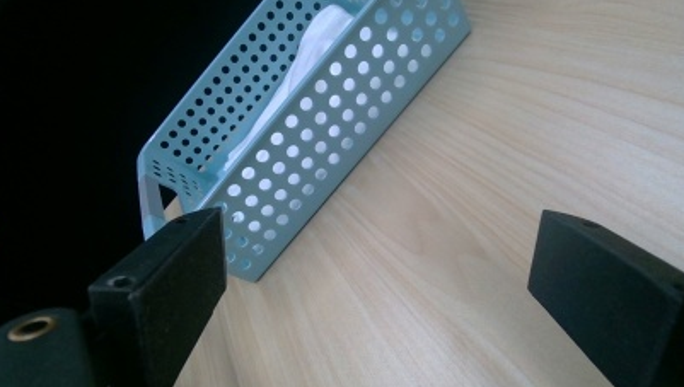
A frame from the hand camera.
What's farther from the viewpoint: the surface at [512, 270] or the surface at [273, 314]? The surface at [273, 314]
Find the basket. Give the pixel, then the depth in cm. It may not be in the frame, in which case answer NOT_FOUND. [321, 121], 26.1 cm
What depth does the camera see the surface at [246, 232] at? 27.0 cm
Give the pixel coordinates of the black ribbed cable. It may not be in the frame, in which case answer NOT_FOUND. NOT_FOUND
